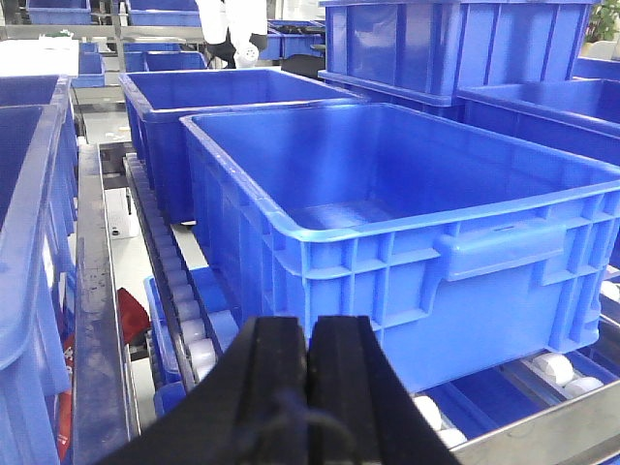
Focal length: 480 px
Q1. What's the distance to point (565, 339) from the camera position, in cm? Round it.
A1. 44 centimeters

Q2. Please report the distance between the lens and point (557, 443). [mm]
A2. 365 millimeters

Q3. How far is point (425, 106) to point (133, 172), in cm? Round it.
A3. 53 centimeters

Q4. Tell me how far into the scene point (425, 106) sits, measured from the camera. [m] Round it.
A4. 0.82 meters

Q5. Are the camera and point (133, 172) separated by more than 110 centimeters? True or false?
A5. False

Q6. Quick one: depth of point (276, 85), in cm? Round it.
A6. 104 centimeters

